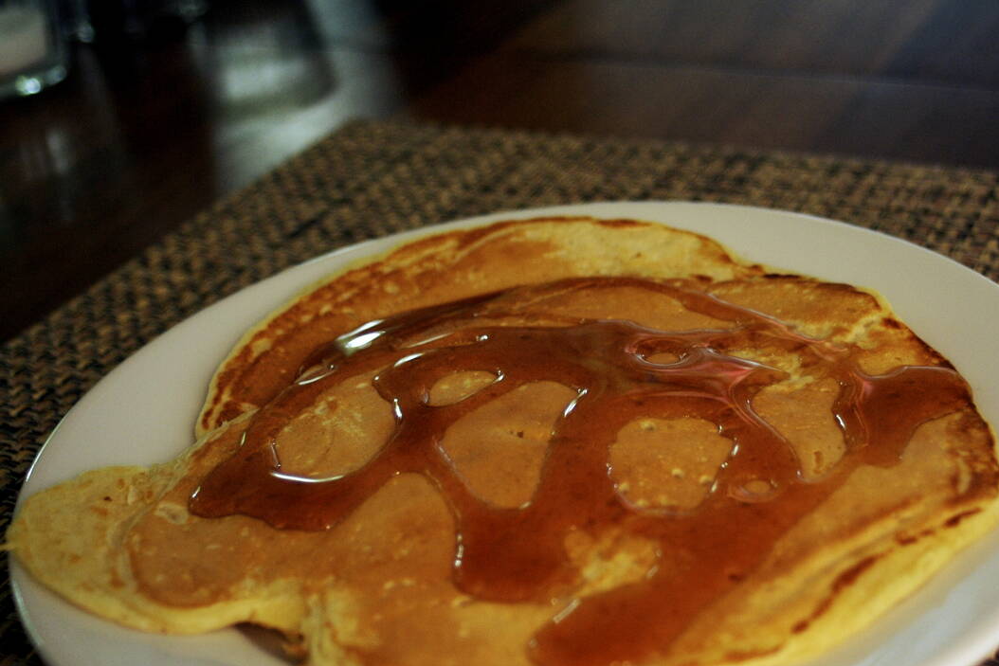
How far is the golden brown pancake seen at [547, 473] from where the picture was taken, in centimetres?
40 centimetres.
